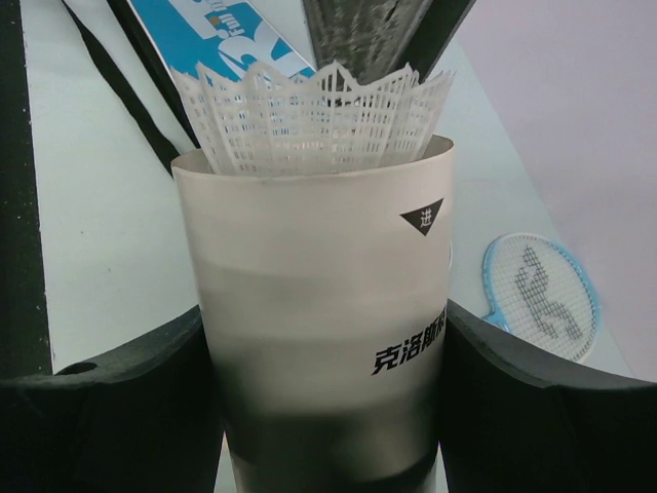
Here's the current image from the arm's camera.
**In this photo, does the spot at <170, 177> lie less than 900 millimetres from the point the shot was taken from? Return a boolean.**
True

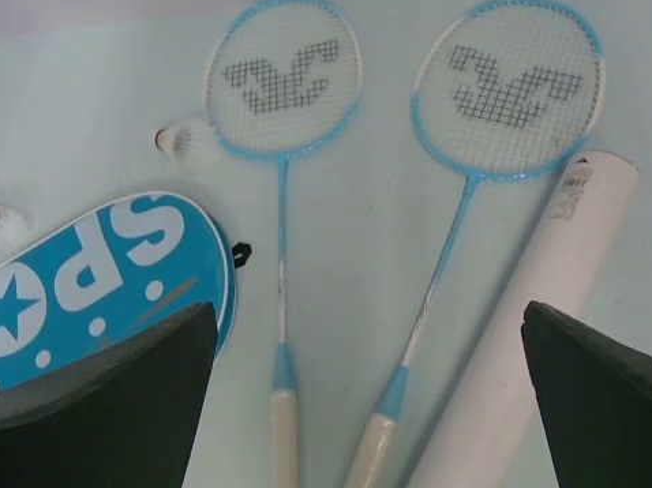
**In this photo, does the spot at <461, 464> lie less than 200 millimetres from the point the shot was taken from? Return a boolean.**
False

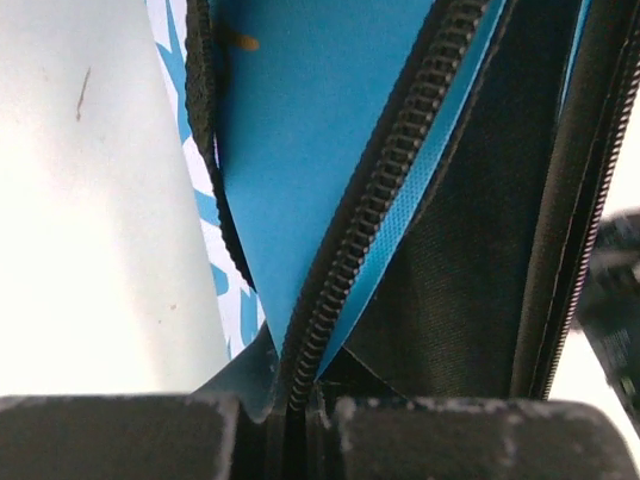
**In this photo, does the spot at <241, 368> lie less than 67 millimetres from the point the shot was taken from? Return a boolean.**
False

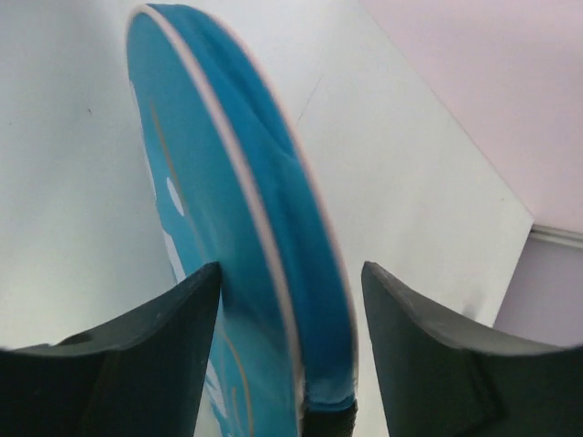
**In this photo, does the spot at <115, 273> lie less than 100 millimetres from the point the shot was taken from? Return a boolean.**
False

